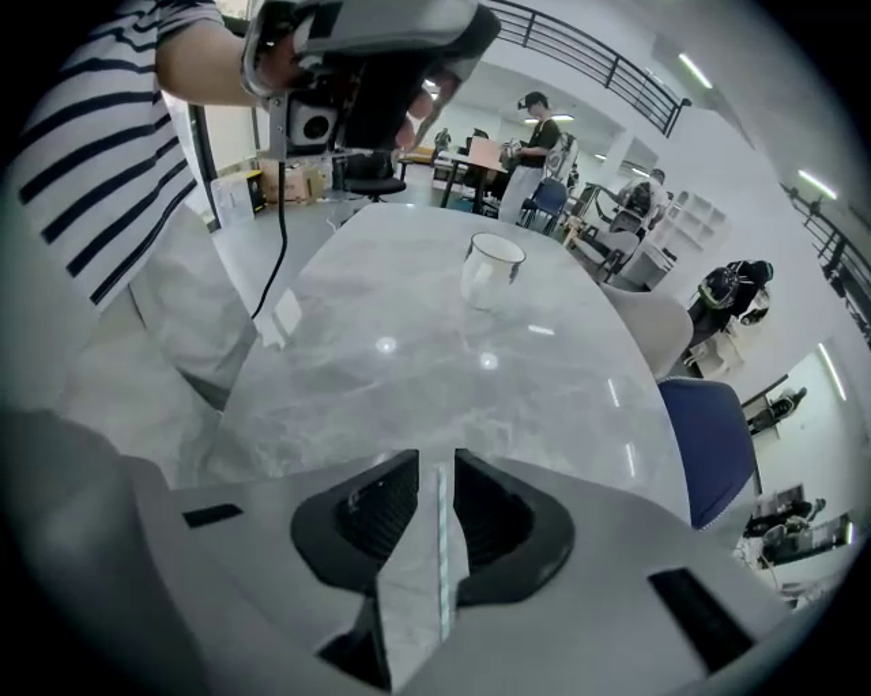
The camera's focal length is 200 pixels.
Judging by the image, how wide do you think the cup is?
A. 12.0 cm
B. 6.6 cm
B.

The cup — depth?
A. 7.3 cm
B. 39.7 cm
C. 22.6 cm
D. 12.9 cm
C.

